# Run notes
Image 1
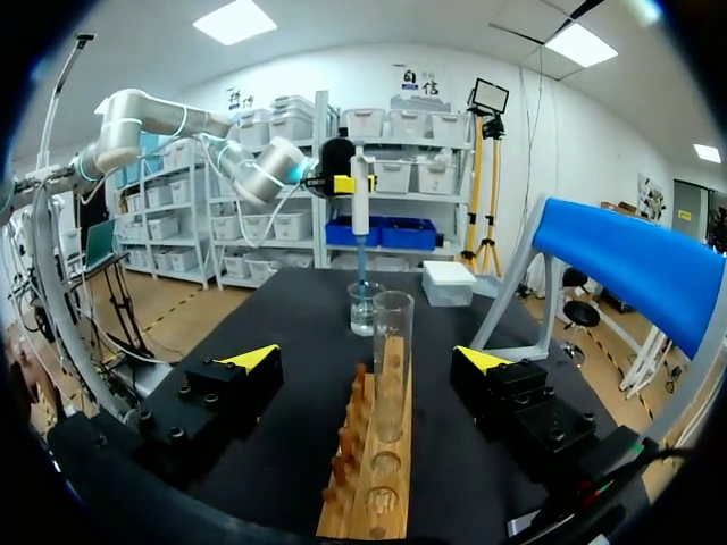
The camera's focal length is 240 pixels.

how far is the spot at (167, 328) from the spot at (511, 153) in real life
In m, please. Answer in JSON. {"value_m": 3.60}
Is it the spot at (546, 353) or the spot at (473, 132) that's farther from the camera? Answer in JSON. {"value": "spot at (473, 132)"}
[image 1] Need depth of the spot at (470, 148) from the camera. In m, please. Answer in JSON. {"value_m": 1.49}
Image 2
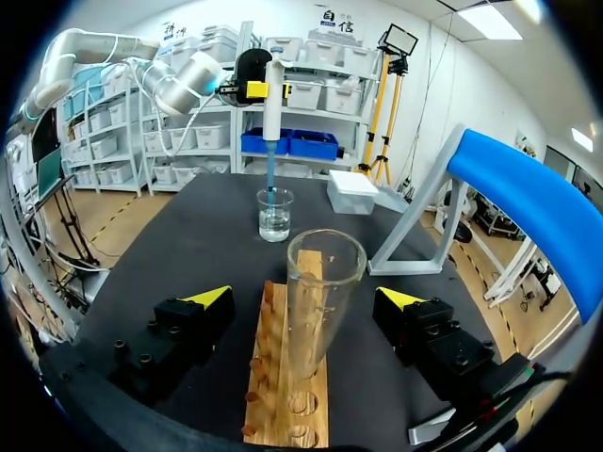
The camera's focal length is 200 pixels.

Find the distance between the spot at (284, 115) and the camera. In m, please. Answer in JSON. {"value_m": 1.97}
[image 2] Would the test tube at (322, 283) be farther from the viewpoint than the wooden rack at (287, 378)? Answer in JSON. {"value": false}
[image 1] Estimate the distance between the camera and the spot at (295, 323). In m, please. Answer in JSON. {"value_m": 0.45}
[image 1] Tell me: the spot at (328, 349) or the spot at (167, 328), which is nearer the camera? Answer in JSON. {"value": "spot at (328, 349)"}
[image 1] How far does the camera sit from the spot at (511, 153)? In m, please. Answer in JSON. {"value_m": 1.92}
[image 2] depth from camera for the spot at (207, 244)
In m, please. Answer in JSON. {"value_m": 0.34}
